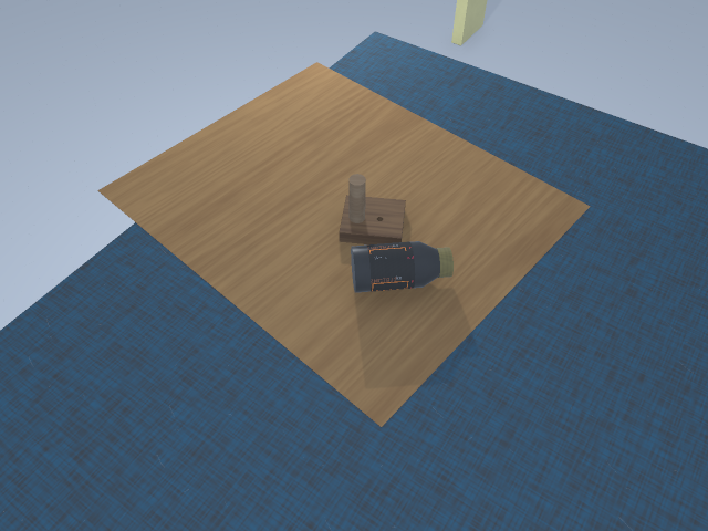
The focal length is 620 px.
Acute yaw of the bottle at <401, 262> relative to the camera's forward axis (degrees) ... 84 degrees
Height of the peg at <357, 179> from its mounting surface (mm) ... 55 millimetres
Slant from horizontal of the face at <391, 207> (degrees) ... 0 degrees
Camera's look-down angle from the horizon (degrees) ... 50 degrees
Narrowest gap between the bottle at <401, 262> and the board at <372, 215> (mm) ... 22 millimetres
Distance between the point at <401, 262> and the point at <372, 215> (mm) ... 99 millimetres
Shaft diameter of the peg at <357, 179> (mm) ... 17 millimetres
